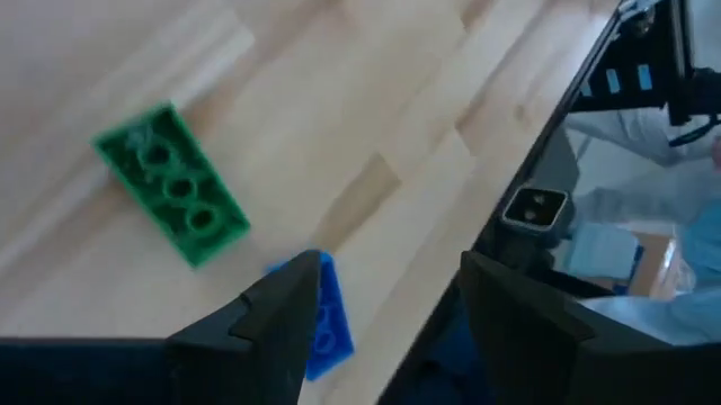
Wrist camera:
To get to the small green studded plastic brick at column 170, row 201 in this view, which way must the blue studded brick at column 326, row 317 slide, left or right?
Answer: left
I need the image direction: is the small green studded plastic brick at column 170, row 201 up or down from the blue studded brick at column 326, row 317 in this shot?
Answer: up
